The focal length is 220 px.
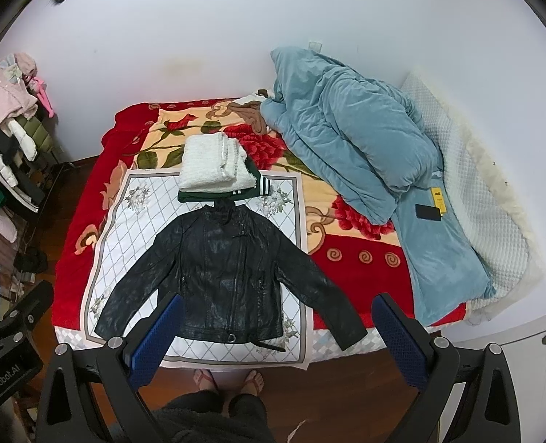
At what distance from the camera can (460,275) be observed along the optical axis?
710 millimetres

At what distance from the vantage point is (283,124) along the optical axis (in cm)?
106.1

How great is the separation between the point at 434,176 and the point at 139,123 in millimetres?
1773

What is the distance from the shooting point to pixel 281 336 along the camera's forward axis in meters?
0.641

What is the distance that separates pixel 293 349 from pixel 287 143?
0.933 m

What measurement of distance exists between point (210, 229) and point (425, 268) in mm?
900

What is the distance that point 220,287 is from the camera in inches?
27.44

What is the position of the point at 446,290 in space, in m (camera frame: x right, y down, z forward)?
(0.747, 0.294, 0.696)

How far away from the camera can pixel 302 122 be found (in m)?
0.987

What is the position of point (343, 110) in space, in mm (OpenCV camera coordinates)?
(297, -479, 825)

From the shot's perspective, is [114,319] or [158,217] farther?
[158,217]

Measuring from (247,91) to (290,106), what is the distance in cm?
45.4

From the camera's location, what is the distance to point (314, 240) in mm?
842

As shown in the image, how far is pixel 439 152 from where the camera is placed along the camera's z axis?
0.966 meters

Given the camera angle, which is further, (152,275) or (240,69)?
(240,69)

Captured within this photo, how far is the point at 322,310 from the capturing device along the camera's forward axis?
680mm

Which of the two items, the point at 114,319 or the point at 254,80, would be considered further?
the point at 254,80

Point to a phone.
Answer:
[428, 212]
